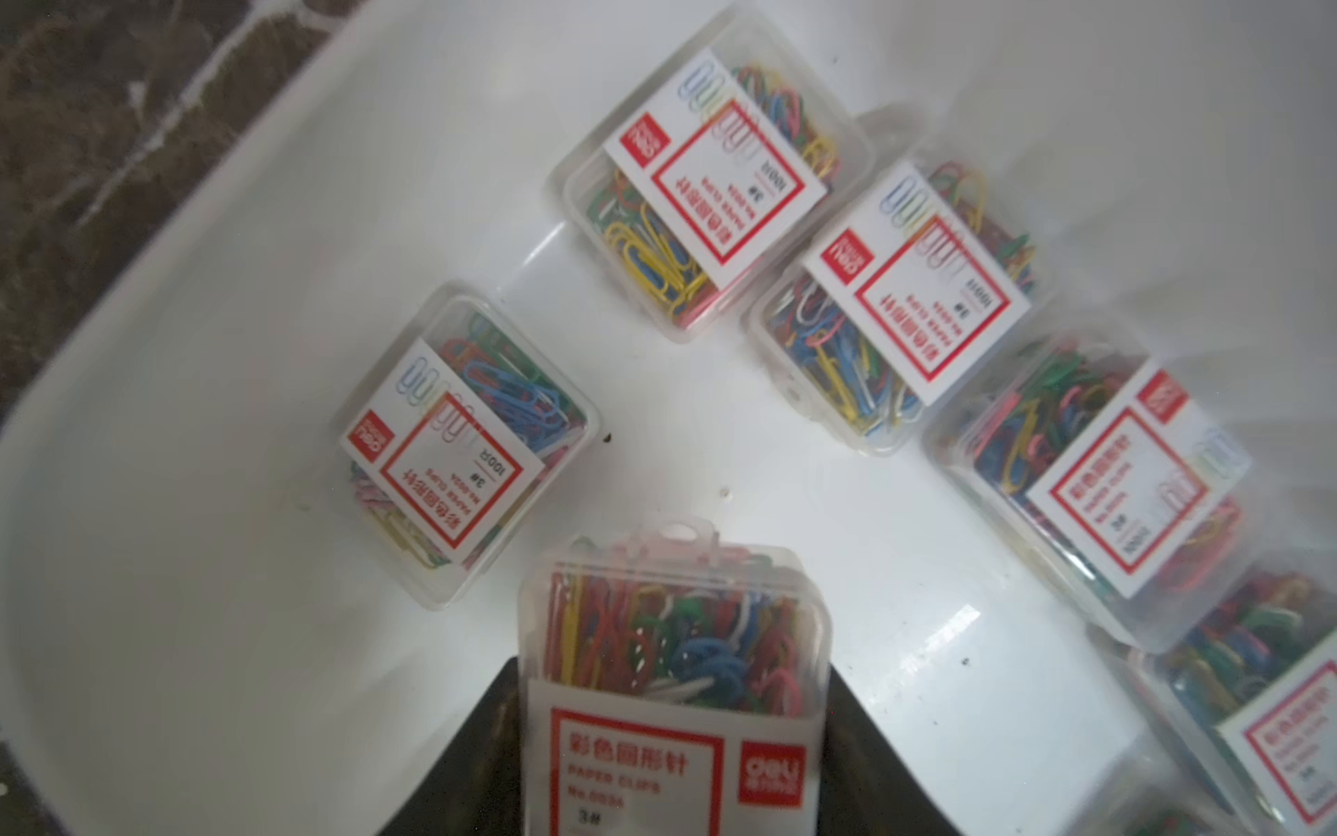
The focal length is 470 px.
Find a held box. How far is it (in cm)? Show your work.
Pixel: (673, 652)
Edge pixels: (521, 680), (829, 680)
Apparent size = 829 - 521 = 308 px
True size ≈ 4.9 cm
Depth = focal length × true size / apparent size = 470 × 4.9 / 308 = 7.5 cm
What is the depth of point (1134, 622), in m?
0.118
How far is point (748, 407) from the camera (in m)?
0.142
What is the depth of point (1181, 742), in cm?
12.6
